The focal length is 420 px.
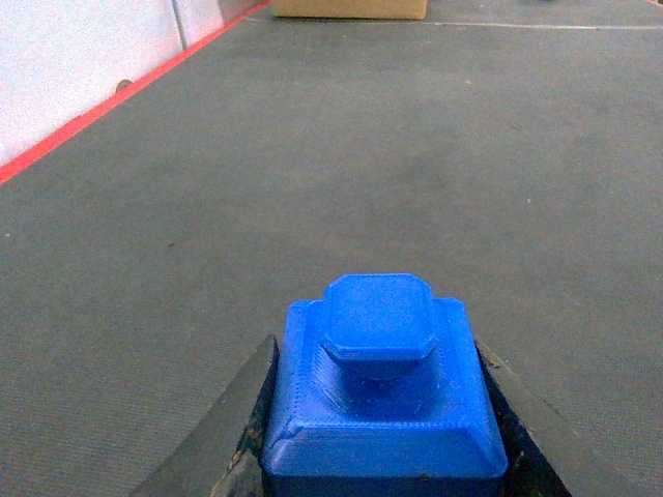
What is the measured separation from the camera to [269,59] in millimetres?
929

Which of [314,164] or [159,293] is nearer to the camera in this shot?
[159,293]

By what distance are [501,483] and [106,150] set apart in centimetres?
66.6

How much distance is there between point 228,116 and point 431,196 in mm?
385

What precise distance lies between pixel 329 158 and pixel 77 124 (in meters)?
0.442

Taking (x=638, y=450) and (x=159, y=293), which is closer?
(x=638, y=450)

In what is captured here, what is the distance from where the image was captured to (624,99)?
705 millimetres

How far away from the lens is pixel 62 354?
31.7 centimetres

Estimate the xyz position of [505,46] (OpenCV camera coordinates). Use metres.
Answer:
(0.379, -0.500, 0.976)

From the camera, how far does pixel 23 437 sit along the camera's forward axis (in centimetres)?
26.8

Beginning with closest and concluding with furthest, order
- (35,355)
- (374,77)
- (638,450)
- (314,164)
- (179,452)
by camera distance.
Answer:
(179,452) → (638,450) → (35,355) → (314,164) → (374,77)

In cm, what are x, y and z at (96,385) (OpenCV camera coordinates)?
(-17.7, 9.2, 29.6)

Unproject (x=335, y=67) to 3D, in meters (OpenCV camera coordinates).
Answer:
(-0.018, -0.400, 0.873)

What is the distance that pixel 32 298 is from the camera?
0.364m

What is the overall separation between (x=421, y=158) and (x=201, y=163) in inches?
11.53

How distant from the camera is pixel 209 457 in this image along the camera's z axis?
64 mm

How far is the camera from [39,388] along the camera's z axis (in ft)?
0.966

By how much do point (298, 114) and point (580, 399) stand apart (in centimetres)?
56.9

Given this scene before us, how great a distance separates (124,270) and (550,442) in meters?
0.404

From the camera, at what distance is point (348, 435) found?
0.070 metres

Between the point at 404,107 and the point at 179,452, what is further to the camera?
the point at 404,107

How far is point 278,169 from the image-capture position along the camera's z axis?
537mm

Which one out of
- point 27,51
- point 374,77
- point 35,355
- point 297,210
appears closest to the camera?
point 35,355
